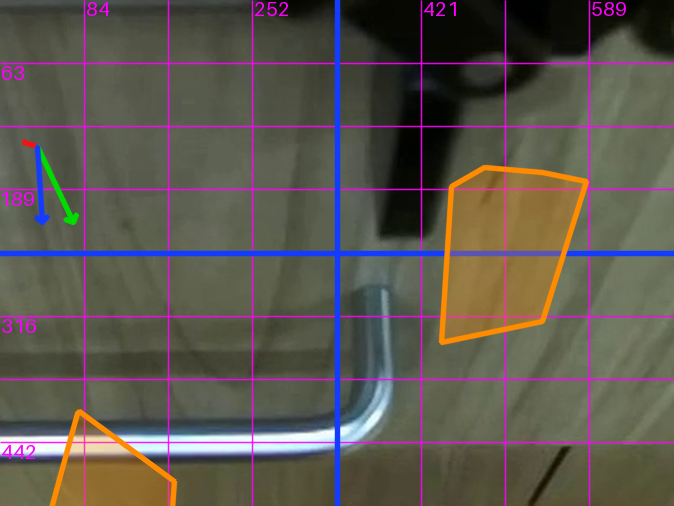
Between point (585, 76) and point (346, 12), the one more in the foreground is point (346, 12).
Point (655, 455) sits 75 centimeters from the camera.
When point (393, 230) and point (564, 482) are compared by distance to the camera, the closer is point (393, 230).
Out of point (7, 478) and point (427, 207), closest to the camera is point (427, 207).
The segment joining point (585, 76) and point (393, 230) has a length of 5 centimeters.
